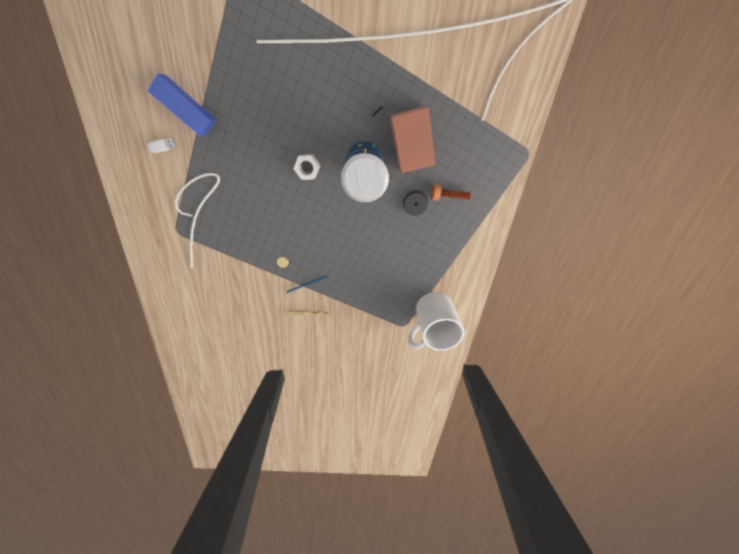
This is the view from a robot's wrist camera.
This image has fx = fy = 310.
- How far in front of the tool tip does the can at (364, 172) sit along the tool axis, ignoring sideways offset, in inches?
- 9.8 inches ahead.
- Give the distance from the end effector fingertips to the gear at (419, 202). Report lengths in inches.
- 14.9 inches from the fingertips.
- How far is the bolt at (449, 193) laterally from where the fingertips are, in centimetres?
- Around 12.3 centimetres right.
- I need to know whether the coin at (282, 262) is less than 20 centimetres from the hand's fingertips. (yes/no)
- No
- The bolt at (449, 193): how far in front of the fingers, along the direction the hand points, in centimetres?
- Still 36.3 centimetres.
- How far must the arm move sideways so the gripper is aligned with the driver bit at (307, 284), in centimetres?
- 10.9 centimetres left, roughly.
